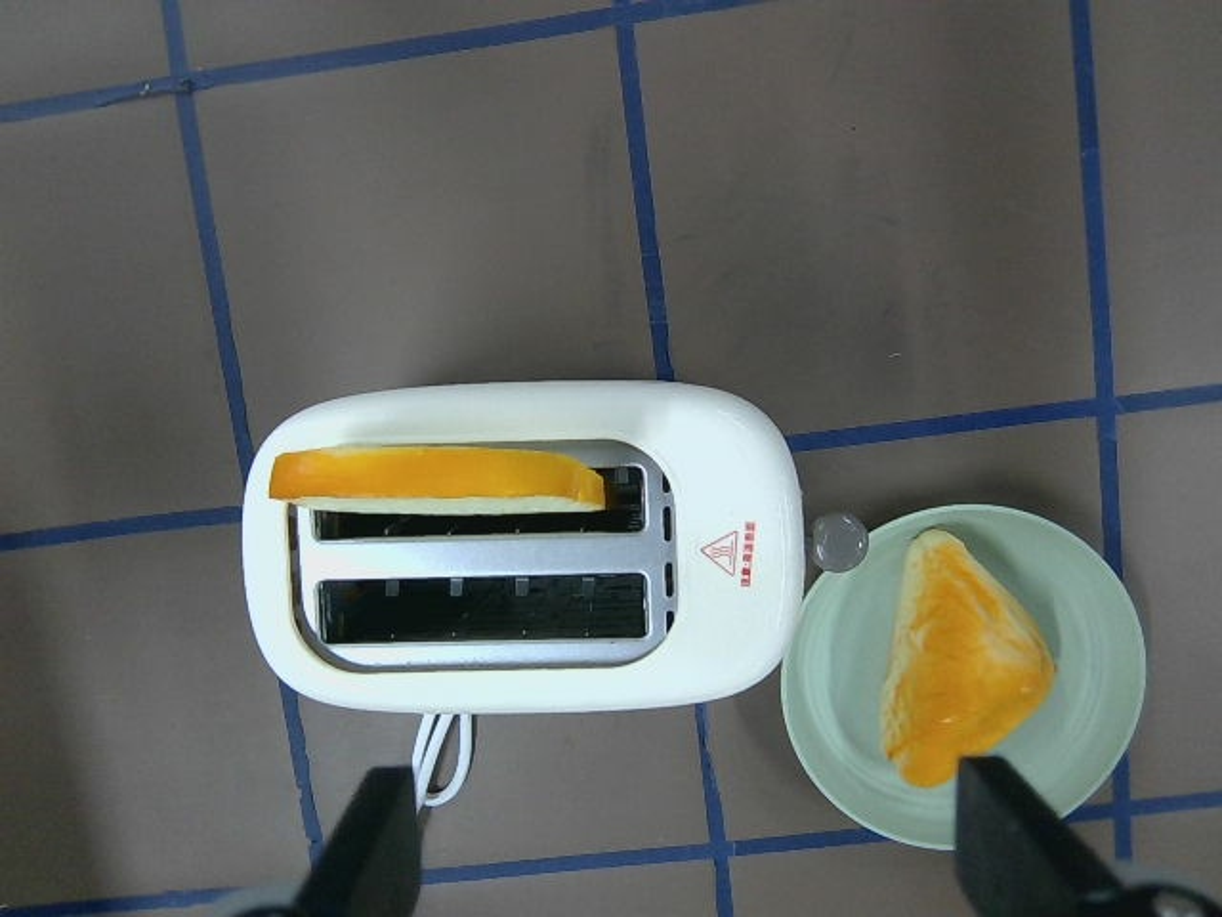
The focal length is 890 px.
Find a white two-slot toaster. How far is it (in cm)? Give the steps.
Position in the image: (659, 600)
Endpoints: (243, 547), (802, 547)
Apparent size = 802 − 243 = 559 px
Actual size ≈ 21.9 cm
Distance = focal length × actual size / apparent size = 890 × 21.9 / 559 = 34.9 cm
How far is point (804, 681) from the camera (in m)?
0.508
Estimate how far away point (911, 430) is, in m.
0.497
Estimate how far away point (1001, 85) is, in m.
0.469
